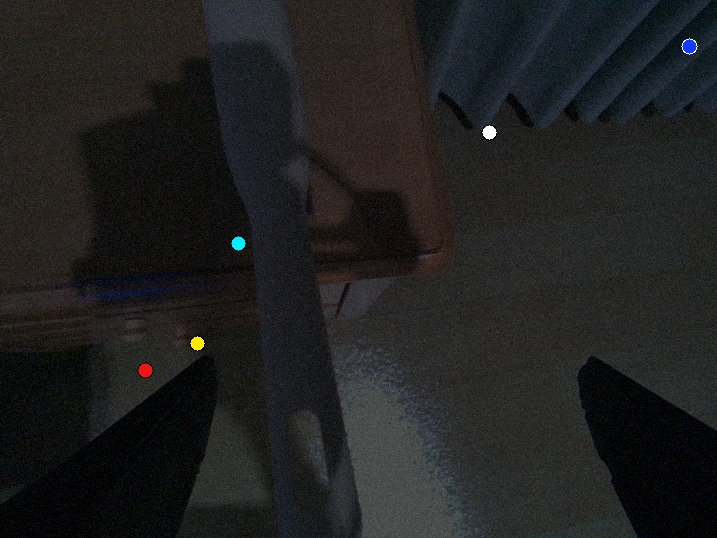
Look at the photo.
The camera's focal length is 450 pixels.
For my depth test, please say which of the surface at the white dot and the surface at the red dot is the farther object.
the surface at the white dot
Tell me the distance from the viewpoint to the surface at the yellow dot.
About 703 mm from the camera.
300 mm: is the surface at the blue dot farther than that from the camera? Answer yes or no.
Yes
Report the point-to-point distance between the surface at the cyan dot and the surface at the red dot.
I get 558 mm.
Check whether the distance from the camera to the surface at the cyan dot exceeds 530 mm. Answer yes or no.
No
